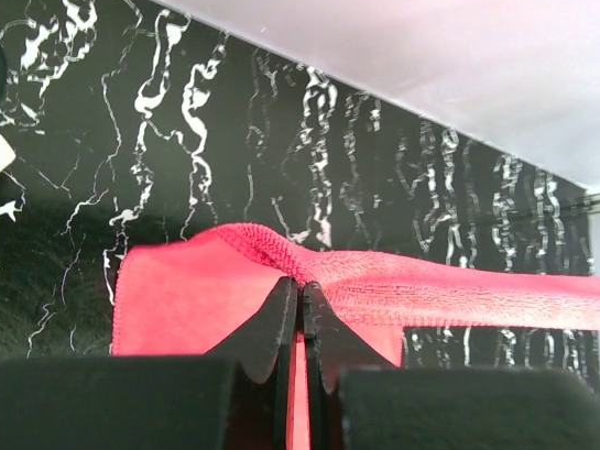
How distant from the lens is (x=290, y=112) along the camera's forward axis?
17.69 inches

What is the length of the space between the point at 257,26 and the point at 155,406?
441 mm

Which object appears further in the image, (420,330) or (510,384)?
(420,330)

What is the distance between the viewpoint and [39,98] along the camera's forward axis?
0.328m

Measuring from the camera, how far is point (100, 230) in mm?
334

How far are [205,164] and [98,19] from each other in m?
0.146

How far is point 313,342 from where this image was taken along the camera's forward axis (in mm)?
88

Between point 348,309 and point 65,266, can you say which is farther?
point 65,266

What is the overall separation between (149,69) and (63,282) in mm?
192

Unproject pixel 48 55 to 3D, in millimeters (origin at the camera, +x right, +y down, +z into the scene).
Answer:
(-195, -131, 336)

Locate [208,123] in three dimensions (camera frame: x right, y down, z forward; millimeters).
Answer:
(-84, -93, 399)

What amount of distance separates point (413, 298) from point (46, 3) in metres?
0.360

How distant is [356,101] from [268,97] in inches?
4.62

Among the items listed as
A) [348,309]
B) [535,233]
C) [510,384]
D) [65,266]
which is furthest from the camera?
[535,233]

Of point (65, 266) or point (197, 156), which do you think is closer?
point (65, 266)

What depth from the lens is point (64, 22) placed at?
0.347 m

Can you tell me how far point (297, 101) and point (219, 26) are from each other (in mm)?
104

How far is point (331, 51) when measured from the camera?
1.469 ft

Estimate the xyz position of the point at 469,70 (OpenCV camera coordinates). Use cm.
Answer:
(18.3, -16.6, 46.2)

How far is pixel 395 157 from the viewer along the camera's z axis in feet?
1.708

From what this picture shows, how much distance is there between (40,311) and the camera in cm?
30.4

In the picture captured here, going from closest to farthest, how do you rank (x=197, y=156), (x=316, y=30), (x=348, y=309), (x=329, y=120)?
(x=348, y=309) < (x=197, y=156) < (x=316, y=30) < (x=329, y=120)

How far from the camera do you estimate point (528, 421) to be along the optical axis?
0.101 ft
